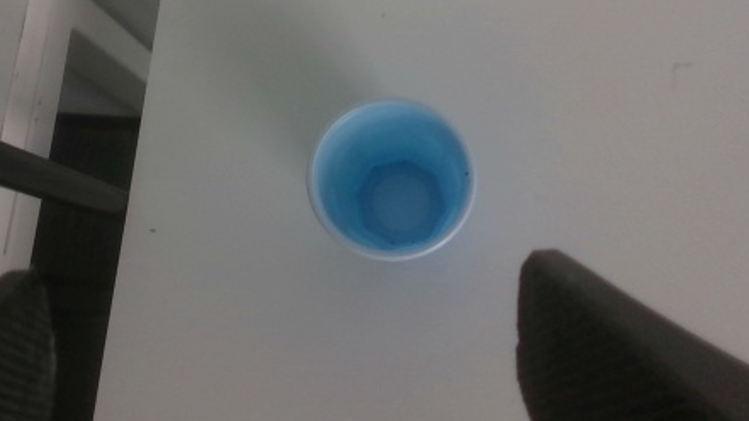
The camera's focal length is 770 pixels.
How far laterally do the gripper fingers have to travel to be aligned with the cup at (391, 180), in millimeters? 61 mm right
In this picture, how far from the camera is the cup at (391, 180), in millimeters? 399 mm
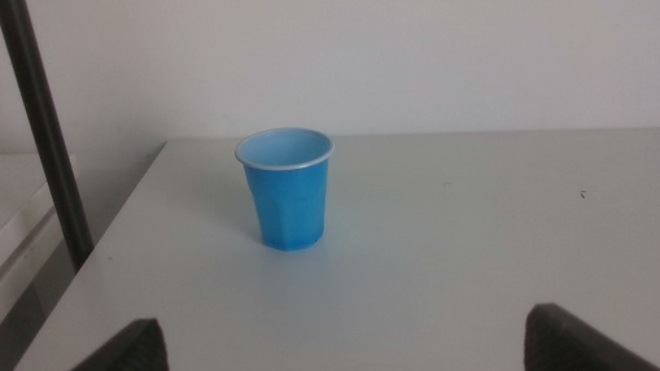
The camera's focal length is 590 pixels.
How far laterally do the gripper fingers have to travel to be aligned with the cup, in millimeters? 35 mm left
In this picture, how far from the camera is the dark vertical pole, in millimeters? 408 mm
